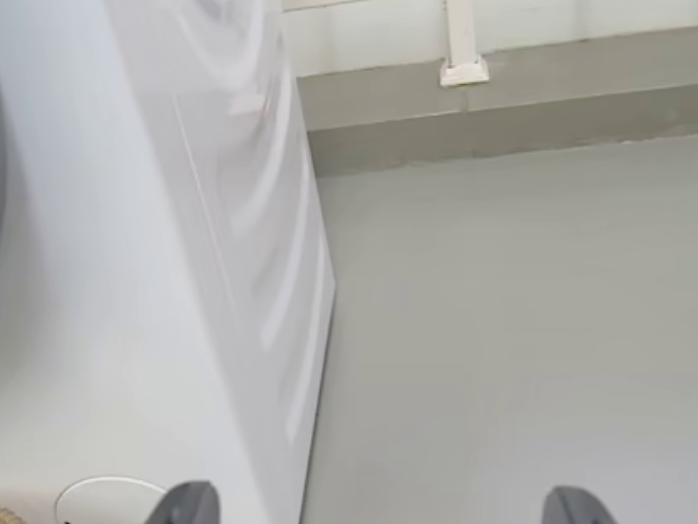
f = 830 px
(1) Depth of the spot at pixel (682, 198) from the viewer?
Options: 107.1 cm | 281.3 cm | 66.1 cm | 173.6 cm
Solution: 107.1 cm
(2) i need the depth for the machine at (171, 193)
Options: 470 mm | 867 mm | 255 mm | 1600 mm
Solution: 470 mm
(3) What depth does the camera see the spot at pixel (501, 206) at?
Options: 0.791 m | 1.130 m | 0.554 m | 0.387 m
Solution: 1.130 m
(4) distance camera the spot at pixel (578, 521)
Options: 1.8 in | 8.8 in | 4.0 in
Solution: 4.0 in
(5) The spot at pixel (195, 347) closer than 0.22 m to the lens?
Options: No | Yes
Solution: No
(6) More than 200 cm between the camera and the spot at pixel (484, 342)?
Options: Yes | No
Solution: No
